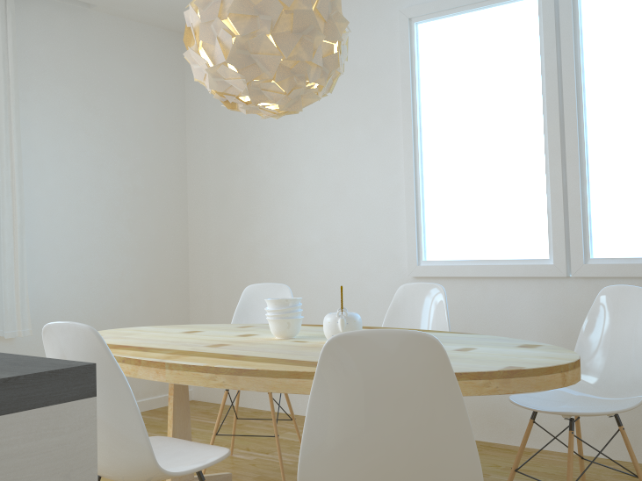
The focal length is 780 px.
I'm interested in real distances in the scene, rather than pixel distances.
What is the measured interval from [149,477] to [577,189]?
2684 millimetres

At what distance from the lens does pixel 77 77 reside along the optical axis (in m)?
4.97

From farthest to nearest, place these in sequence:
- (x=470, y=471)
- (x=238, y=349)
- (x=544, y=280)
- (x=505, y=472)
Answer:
1. (x=544, y=280)
2. (x=505, y=472)
3. (x=238, y=349)
4. (x=470, y=471)

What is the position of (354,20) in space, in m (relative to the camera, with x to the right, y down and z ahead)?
(0.21, -1.37, 4.80)

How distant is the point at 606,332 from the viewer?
3.16m

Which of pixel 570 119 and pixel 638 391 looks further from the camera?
pixel 570 119

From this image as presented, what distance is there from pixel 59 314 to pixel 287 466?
1.85 meters

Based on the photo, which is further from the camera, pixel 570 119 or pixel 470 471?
pixel 570 119

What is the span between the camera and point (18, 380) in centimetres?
86

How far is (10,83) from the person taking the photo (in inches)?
177

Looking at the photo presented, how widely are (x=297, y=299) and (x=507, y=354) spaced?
899 millimetres

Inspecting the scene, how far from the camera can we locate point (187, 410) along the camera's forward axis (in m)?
3.38

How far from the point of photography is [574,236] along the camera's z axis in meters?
3.95

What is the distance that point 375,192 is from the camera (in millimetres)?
4725

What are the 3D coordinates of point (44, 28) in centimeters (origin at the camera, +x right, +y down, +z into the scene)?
(-173, -133, 478)

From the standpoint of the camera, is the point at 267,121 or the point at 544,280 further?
the point at 267,121

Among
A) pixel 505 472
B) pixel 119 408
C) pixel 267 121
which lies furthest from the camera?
pixel 267 121

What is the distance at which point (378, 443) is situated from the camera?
1.76m

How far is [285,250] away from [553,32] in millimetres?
2165

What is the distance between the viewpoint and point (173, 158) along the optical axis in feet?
18.4

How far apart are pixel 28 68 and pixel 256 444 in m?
2.63

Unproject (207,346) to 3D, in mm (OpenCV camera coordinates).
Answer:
(-424, 394, 2914)

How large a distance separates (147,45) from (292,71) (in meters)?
3.01
